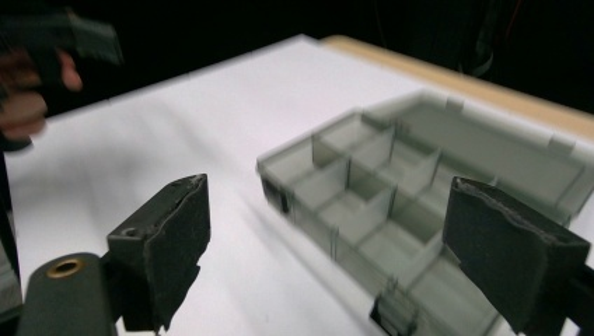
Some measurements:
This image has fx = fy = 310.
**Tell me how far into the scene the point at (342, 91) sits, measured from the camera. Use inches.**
Around 17.2 in.

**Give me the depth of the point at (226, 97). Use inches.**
Around 17.6 in.

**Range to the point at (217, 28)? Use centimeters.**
Around 89.9 cm.

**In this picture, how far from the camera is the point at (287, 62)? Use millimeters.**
Around 528 mm.

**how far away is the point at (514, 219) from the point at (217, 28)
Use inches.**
Around 38.3 in.

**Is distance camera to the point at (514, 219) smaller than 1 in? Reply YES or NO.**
NO.

